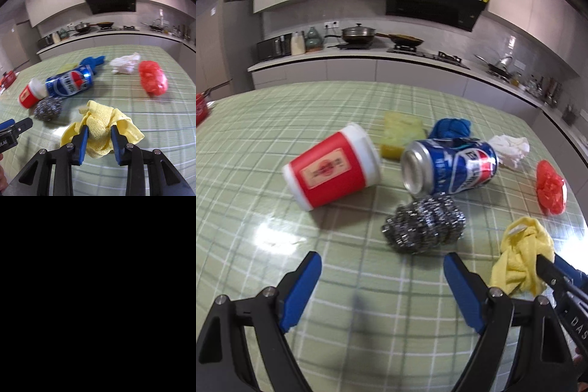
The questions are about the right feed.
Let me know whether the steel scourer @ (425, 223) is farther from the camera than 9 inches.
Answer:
no
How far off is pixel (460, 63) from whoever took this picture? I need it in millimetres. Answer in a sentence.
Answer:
The camera is separated from pixel (460, 63) by 1265 millimetres.
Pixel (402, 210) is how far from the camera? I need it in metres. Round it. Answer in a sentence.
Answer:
In this image, the depth of pixel (402, 210) is roughly 0.15 metres.
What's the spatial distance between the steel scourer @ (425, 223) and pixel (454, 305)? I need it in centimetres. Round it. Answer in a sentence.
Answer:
The estimated distance from pixel (454, 305) to the steel scourer @ (425, 223) is 8 centimetres.
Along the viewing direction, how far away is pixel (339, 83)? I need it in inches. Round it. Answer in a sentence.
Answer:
Pixel (339, 83) is at a depth of 16 inches.
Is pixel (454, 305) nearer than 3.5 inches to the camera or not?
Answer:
no
